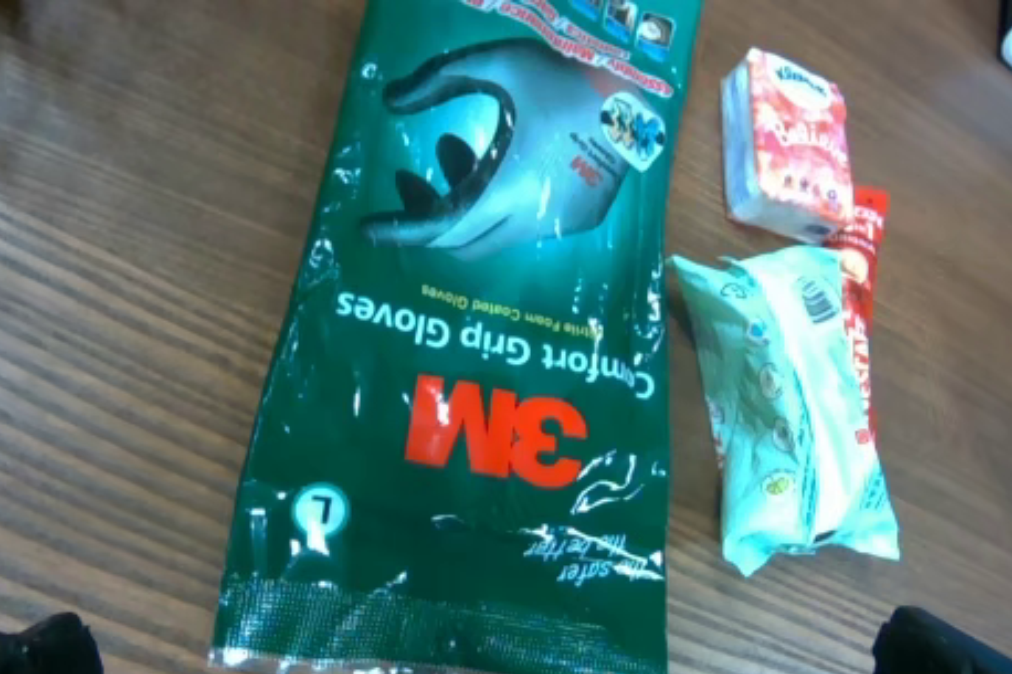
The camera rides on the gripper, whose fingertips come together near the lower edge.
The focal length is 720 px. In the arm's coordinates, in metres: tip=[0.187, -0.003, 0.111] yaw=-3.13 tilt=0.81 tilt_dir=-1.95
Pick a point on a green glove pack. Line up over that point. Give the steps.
Green glove pack: at (445, 551)
Where the gripper would land: (340, 623)
Offset right in the picture ≈ 0.029 m
Offset up in the picture ≈ 0.021 m
Picture right, in the arm's axes = (cos(yaw), sin(yaw)) = (cos(-3.13), sin(-3.13)) = (-1.000, -0.012)
Picture up, in the arm's axes = (-sin(yaw), cos(yaw)) = (0.012, -1.000)
Move = offset right × picture right + offset up × picture up = 0.029 × (-1.000, -0.012) + 0.021 × (0.012, -1.000) = (-0.029, -0.021) m
New position = tip + move = (0.187, -0.003) + (-0.029, -0.021) = (0.158, -0.024) m
Distance to move = √((-0.029)² + (-0.021)²) = 0.036 m
Already lined up (within 0.02 m)? 0.036 ≥ 0.02, so no
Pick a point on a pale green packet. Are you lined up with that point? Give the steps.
Pale green packet: at (803, 476)
Where the gripper would land: (340, 623)
Offset right in the picture ≈ 0.149 m
Offset up in the picture ≈ 0.048 m
Picture right, in the arm's axes = (cos(yaw), sin(yaw)) = (cos(-3.13), sin(-3.13)) = (-1.000, -0.012)
Picture up, in the arm's axes = (-sin(yaw), cos(yaw)) = (0.012, -1.000)
Move = offset right × picture right + offset up × picture up = 0.149 × (-1.000, -0.012) + 0.048 × (0.012, -1.000) = (-0.148, -0.050) m
New position = tip + move = (0.187, -0.003) + (-0.148, -0.050) = (0.039, -0.053) m
Distance to move = √((-0.148)² + (-0.050)²) = 0.156 m
Lined up (within 0.02 m)? 0.156 ≥ 0.02, so no
